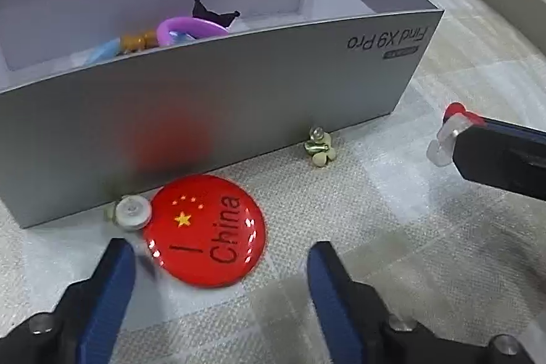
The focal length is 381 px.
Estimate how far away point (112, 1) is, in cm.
17.3
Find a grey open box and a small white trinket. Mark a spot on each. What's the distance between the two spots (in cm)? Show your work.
Grey open box: pixel (194, 106), depth ~ 11.7 cm
Small white trinket: pixel (132, 213), depth ~ 12.6 cm
Difference in the image plane ~ 4.1 cm
Depth difference = 12.6 - 11.7 = 0.9 cm
Distance = sqrt(difference in the image plane**2 + depth difference**2) = sqrt(4.1**2 + 0.9**2) = 4.2 cm
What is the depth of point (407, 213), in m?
0.145
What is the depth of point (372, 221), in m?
0.142
